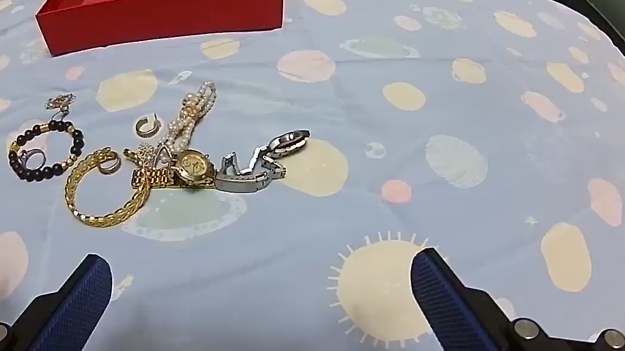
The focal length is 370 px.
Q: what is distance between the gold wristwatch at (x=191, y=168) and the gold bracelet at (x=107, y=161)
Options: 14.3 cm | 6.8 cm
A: 6.8 cm
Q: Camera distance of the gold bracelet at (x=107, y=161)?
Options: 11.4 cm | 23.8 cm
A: 23.8 cm
